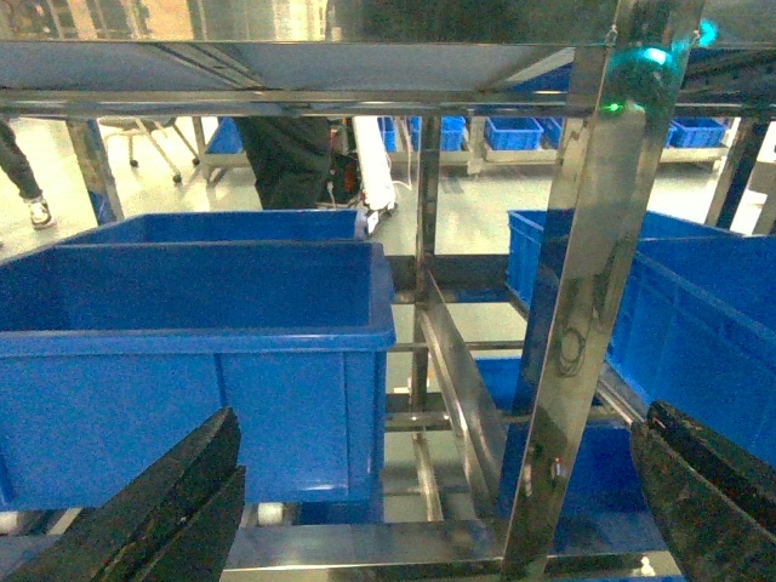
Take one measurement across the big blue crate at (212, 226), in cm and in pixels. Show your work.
Actual size ~ 48.1 cm
Edge pixels: (96, 228), (364, 224)
Size in the image = sqrt((364 - 96)**2 + (228 - 224)**2) = 268 px
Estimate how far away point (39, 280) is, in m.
0.65
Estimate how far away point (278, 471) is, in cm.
42.9
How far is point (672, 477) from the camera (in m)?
0.09
